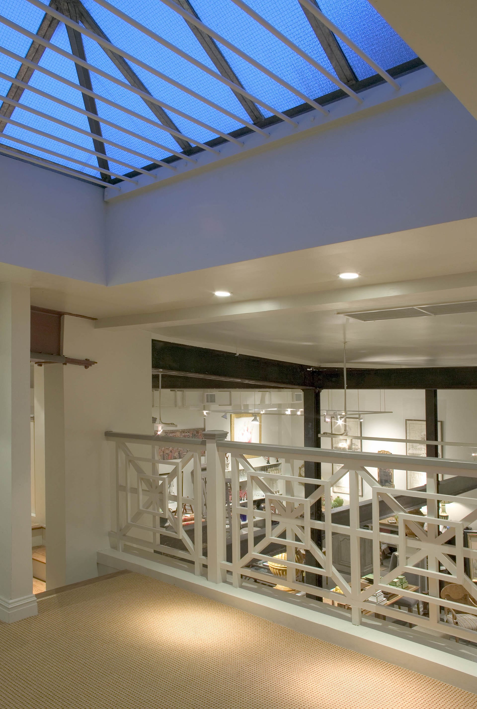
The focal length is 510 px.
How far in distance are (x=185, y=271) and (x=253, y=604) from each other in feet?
6.44

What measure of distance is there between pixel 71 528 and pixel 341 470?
224 cm

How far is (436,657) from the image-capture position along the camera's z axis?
233 cm

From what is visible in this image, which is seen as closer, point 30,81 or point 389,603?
point 30,81

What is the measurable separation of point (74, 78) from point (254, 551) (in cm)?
278

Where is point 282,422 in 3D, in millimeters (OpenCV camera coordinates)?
(1169, 1785, 13484)

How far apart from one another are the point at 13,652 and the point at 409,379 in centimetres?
630

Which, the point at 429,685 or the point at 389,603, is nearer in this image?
the point at 429,685

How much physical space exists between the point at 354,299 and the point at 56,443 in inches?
98.1

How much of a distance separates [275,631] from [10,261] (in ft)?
7.91

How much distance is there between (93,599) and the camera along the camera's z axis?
10.9ft

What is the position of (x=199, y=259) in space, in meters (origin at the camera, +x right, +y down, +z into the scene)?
(-0.20, -0.48, 2.58)

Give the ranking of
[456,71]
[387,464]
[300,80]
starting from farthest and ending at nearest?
[387,464], [300,80], [456,71]

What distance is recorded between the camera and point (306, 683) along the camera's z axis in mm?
2303

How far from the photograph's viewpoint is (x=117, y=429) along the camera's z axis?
4328 mm

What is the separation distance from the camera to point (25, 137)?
2.57 m

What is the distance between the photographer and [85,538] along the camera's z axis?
13.2 ft

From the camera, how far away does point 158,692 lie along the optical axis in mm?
2256

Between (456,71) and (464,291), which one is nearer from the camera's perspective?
(456,71)

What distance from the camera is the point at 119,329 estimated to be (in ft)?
14.1

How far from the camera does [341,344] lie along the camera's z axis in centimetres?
592

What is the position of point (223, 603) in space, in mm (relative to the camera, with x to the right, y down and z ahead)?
(-91, 1540, 3156)

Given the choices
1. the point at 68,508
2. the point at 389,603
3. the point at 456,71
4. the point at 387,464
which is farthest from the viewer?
the point at 389,603
